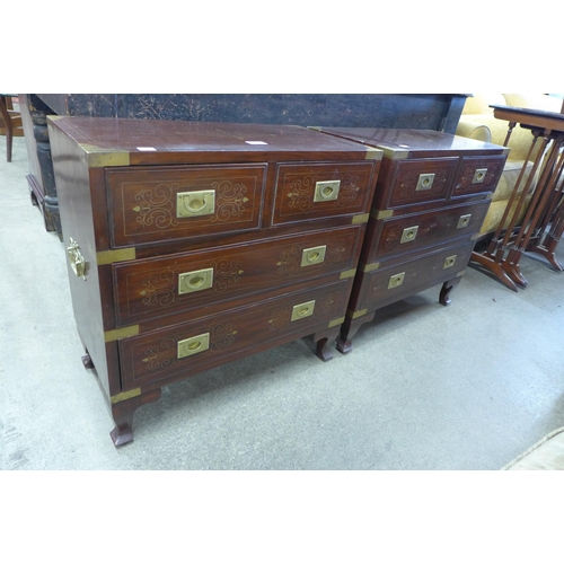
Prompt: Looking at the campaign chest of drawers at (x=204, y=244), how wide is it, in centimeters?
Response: 72.9 cm

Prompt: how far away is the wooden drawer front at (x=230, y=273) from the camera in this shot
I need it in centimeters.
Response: 132.1 cm

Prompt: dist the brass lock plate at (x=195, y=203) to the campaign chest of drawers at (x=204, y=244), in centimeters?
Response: 10.6 cm

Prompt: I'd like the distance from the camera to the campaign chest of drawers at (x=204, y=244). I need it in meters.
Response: 1.242 m

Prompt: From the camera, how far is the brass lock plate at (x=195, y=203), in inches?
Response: 46.2 in

